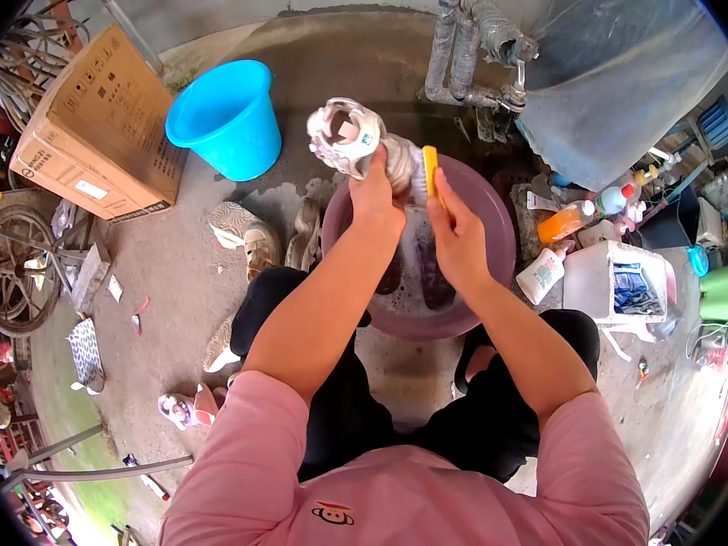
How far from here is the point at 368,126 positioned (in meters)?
0.26

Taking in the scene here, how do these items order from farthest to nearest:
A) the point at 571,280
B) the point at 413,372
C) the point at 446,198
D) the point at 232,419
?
the point at 413,372 → the point at 571,280 → the point at 446,198 → the point at 232,419

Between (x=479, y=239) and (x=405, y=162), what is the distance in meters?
0.12

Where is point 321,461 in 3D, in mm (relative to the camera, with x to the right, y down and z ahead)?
(-55, 248, 302)

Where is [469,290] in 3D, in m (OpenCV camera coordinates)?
(0.110, 0.018, 0.277)

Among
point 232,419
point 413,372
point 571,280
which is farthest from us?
point 413,372

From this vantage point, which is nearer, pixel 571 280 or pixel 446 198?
pixel 446 198

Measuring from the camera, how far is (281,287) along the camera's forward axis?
0.30m

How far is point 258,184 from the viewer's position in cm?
84.6

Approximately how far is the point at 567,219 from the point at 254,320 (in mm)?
595

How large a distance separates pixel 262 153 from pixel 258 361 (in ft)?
2.28

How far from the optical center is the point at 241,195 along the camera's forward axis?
0.84 meters

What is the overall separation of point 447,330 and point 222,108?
779mm

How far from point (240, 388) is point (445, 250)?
24.3 centimetres

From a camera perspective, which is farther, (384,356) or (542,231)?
(384,356)

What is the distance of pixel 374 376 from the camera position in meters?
0.73

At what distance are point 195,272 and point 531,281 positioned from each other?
3.145 ft

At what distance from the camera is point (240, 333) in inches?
11.90

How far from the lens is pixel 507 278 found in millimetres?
589

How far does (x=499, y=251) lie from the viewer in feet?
1.96

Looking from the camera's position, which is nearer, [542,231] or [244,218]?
[542,231]

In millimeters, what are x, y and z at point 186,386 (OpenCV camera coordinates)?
(-589, 384, 737)

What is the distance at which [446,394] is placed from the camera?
71.6 cm
